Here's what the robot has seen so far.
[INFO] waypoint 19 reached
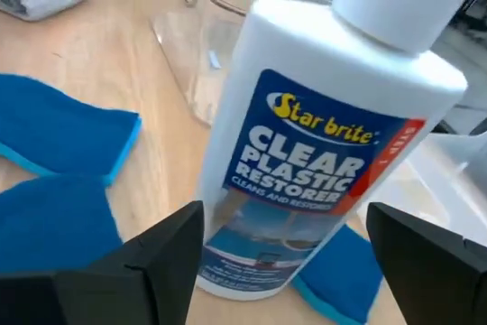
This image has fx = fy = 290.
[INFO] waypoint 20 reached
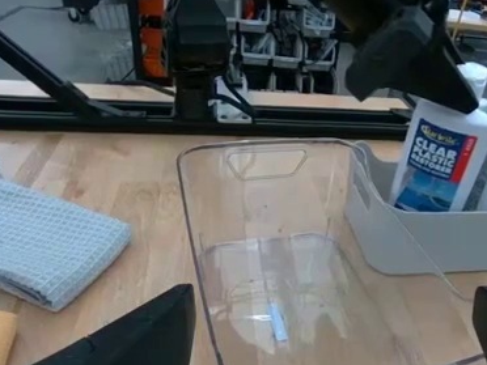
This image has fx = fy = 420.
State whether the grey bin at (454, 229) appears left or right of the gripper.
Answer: right
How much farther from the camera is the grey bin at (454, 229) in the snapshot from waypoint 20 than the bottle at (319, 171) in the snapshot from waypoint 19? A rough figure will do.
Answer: 30cm
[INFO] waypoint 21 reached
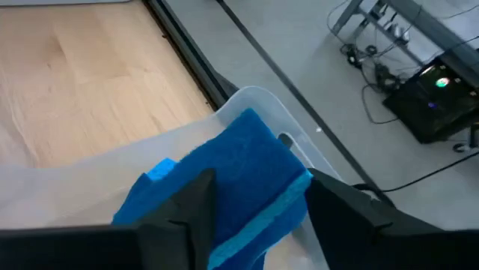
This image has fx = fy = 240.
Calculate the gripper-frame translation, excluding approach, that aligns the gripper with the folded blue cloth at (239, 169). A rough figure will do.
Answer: 1cm to the left, 1cm up
